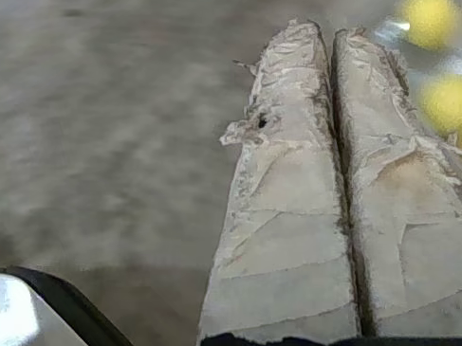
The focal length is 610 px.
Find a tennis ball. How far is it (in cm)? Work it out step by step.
Position in the image: (430, 11)
Edges: (399, 2), (454, 33)
Apparent span = √((454 − 399)² + (33 − 2)²) = 63 px
Real span ≈ 7.0 cm
Distance = focal length × real span / apparent span = 610 × 7.0 / 63 = 67.8 cm
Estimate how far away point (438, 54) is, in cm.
70.7
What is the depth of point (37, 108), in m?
0.73
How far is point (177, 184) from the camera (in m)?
0.69
